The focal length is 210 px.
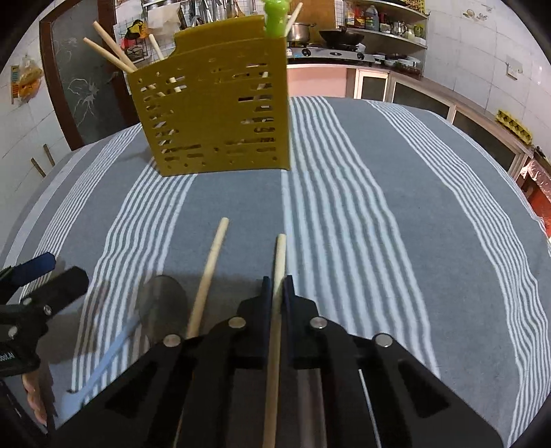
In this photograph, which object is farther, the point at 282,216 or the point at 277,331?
the point at 282,216

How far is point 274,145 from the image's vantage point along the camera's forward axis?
0.192 m

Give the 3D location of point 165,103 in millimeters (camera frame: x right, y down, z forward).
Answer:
(-104, -115, 155)

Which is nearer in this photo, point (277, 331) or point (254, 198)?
point (277, 331)

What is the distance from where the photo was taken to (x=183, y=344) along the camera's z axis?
64 millimetres

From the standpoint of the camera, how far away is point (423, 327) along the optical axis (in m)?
0.099

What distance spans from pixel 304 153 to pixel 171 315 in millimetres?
200

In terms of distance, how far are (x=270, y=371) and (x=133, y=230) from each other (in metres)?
0.167

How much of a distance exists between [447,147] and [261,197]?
0.979ft

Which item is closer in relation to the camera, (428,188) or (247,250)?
(247,250)

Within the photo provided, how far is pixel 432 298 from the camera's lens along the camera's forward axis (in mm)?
109

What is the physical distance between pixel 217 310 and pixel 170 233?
0.080 m

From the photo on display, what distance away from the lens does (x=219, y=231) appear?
0.500 feet

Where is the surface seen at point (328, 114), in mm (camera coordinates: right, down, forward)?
(82, -175, 294)

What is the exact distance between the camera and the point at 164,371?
4.9 cm

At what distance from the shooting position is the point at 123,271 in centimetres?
13.9

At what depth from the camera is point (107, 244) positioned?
0.157 m

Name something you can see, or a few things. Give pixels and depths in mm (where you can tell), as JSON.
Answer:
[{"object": "yellow utensil holder", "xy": [220, 114], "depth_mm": 168}, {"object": "grey-and-white striped cloth", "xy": [378, 214], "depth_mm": 159}, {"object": "green-handled utensil", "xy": [275, 17]}, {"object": "pale wooden chopstick", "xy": [280, 258], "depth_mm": 135}, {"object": "spoon", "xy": [163, 302], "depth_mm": 117}, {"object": "pot", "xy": [303, 31]}]
